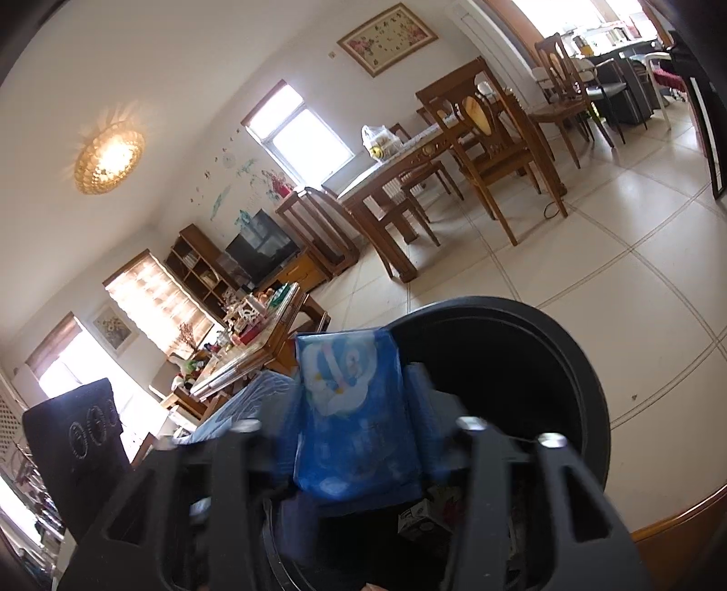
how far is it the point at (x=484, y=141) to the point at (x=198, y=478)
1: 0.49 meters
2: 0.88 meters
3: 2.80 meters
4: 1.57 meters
4
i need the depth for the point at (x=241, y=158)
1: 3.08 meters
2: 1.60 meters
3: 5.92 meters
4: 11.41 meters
1
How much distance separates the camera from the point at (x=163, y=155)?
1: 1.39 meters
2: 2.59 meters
2
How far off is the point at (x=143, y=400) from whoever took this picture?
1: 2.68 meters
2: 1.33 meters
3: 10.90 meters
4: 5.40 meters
1
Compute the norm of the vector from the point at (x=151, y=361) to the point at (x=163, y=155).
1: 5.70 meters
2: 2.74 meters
2
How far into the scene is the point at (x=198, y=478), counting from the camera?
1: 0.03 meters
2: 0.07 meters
2
